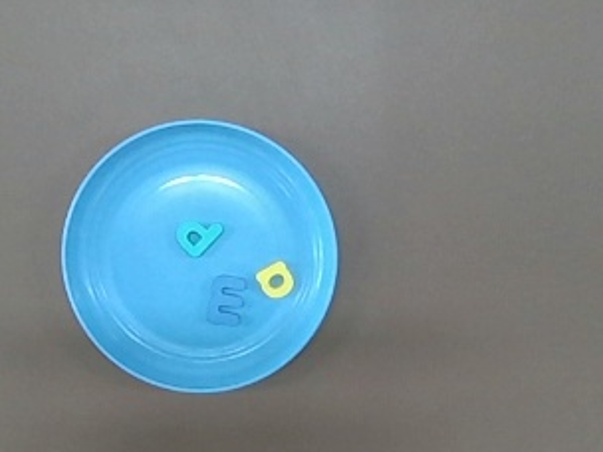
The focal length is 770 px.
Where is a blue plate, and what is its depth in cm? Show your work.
Pixel: (123, 292)
Edge pixels: (62, 257), (338, 257)
Apparent size = 338 − 62 = 276 px
Actual size ≈ 19.8 cm
Distance from the camera = focal length × actual size / apparent size = 770 × 19.8 / 276 = 55.2 cm
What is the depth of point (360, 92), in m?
0.558
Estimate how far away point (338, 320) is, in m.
0.585
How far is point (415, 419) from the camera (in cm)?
59.8
